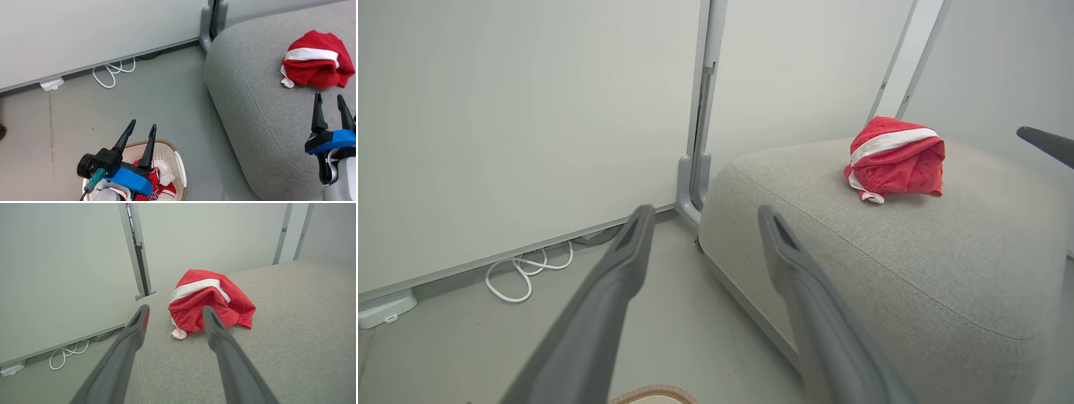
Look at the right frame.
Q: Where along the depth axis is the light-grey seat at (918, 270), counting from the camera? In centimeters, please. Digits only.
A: 33
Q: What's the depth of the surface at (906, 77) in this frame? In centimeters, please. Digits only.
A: 128
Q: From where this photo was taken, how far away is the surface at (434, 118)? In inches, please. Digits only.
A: 17
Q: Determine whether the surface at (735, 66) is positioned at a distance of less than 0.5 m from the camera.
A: no
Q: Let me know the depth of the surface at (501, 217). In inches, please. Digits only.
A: 22
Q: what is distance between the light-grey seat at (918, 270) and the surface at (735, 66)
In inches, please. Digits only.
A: 26
